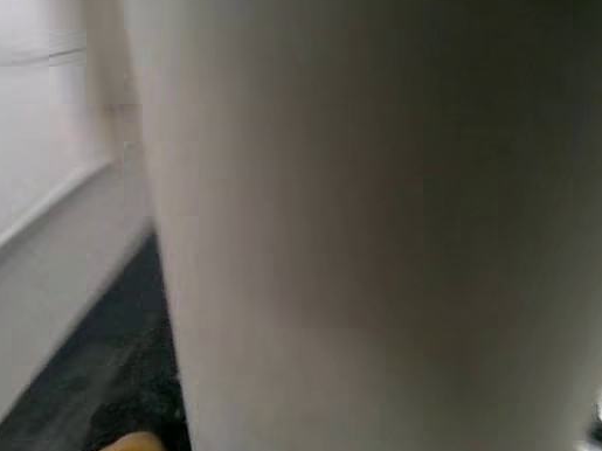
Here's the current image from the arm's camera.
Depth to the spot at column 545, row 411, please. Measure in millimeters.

55 millimeters

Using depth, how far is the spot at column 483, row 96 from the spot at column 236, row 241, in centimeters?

2.8 centimeters

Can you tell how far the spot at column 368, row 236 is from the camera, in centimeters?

4.7 centimeters

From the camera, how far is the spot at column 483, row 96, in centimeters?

4.4 centimeters

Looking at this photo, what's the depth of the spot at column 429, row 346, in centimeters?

5.0 centimeters

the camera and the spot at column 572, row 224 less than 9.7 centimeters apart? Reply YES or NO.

YES

